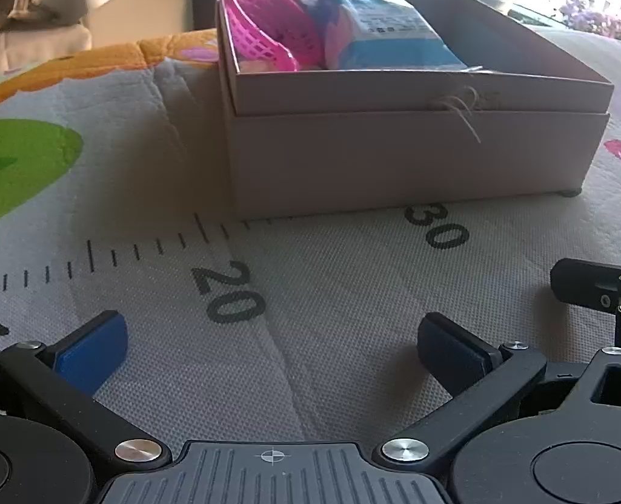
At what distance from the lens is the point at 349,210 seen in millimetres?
206

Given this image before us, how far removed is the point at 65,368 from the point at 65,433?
35mm

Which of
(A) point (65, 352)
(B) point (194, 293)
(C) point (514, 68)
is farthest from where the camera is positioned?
(C) point (514, 68)

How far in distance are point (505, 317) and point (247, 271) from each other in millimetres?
105

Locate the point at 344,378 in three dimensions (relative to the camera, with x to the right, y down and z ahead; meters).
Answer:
(0.012, 0.042, 0.147)

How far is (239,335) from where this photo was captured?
0.156 meters

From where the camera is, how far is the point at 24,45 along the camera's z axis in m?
0.635

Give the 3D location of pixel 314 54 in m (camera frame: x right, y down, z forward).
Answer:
(0.004, -0.122, 0.262)

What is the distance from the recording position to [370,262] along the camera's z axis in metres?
0.186

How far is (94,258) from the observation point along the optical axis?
0.573 ft

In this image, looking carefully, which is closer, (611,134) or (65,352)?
(65,352)

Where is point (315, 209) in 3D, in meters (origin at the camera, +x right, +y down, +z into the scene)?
(0.002, -0.019, 0.201)

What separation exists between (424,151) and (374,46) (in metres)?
0.081

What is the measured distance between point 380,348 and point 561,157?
0.476 ft

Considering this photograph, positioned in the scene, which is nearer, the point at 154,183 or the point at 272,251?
the point at 272,251

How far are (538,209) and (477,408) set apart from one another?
17.6cm

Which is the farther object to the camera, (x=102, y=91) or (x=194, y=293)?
(x=102, y=91)

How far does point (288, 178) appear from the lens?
18.6 cm

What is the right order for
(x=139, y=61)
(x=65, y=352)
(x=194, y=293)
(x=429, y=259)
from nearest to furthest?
(x=65, y=352), (x=194, y=293), (x=429, y=259), (x=139, y=61)

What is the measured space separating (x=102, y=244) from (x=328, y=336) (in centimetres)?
10.4

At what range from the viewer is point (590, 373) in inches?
3.12

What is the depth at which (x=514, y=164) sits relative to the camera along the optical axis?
20.6cm

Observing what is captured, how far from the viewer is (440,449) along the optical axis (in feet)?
0.214
